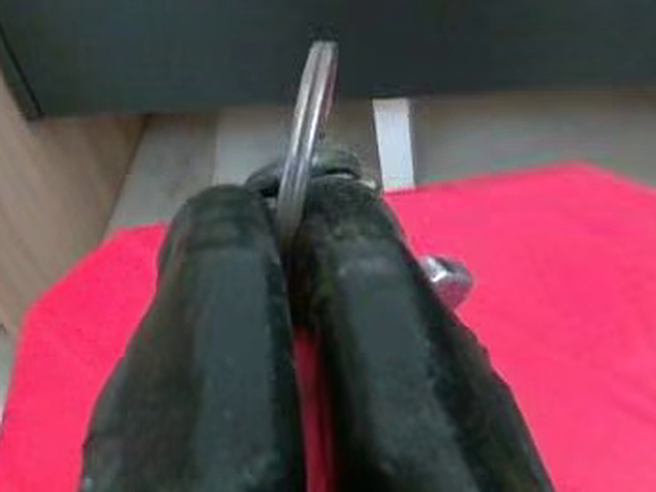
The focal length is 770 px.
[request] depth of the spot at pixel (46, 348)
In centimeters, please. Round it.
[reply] 29 centimeters
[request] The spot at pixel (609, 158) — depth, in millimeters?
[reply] 939 millimeters
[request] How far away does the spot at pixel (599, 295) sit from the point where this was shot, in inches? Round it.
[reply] 11 inches
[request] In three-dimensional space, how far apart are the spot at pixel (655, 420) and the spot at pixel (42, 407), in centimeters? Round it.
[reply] 20 centimeters
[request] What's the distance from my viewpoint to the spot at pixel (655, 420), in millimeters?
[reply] 236 millimeters
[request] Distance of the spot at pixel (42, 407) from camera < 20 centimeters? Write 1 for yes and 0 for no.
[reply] 0
